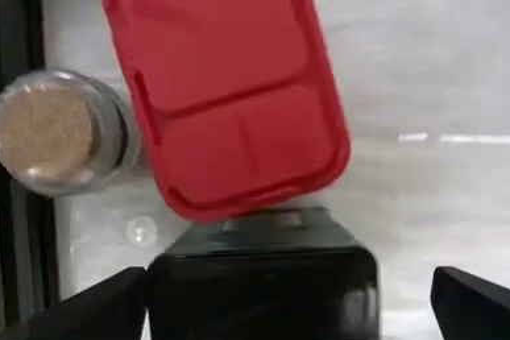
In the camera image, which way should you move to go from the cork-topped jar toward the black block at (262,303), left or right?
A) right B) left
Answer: A
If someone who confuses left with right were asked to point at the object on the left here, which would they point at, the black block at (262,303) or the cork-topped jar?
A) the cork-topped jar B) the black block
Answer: B
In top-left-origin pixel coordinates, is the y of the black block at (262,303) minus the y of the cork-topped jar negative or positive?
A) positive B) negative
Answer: A
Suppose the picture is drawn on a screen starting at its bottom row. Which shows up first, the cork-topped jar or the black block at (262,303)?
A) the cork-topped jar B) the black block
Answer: B
